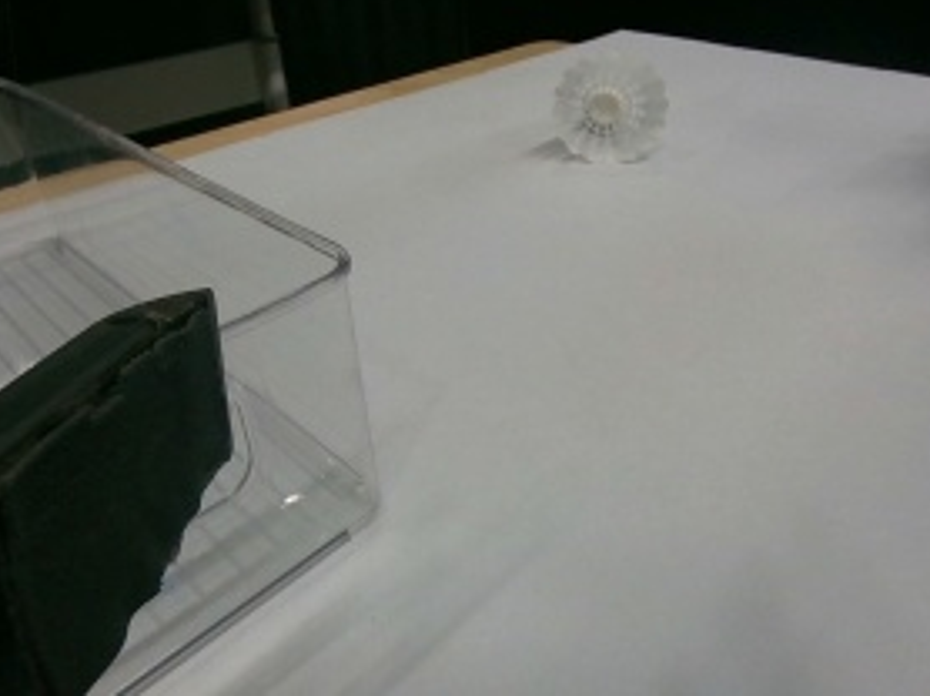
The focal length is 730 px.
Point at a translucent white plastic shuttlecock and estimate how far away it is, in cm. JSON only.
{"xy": [610, 102], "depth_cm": 41.8}
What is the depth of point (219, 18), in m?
1.948
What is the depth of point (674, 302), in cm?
29.2
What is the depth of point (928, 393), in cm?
24.2
